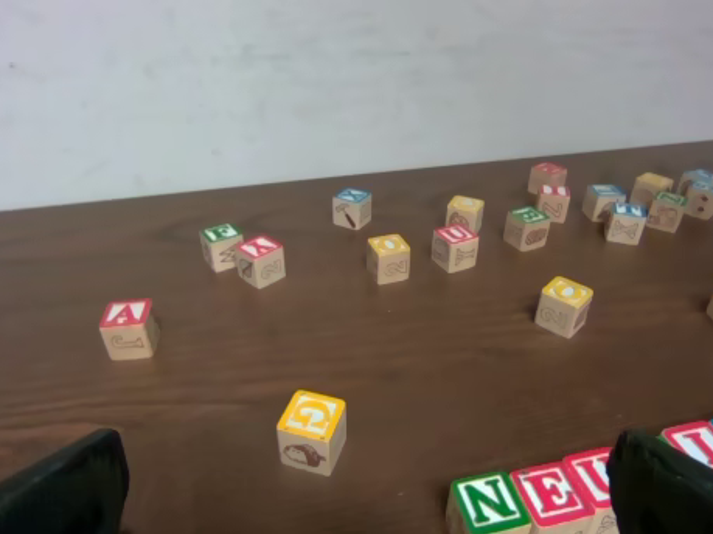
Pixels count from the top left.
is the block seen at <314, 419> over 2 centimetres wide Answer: Yes.
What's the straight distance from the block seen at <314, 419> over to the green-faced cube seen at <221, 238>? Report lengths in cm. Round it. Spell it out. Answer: Twenty-two centimetres.
